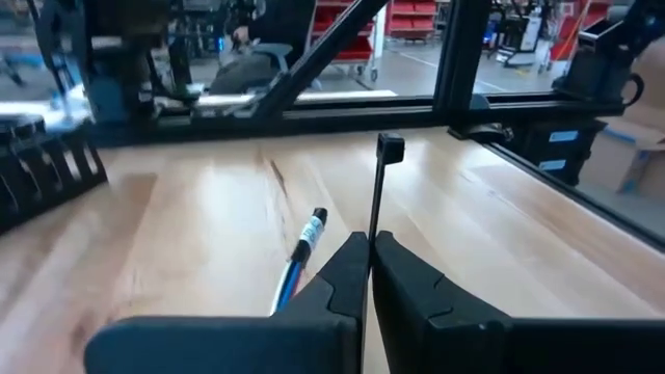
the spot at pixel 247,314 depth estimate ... 16.0 centimetres
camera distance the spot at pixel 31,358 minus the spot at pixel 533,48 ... -414.2 centimetres
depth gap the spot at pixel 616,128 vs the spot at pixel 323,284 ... 198.8 centimetres
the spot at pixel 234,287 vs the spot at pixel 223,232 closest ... The spot at pixel 234,287
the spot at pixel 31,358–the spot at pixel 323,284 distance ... 14.9 centimetres
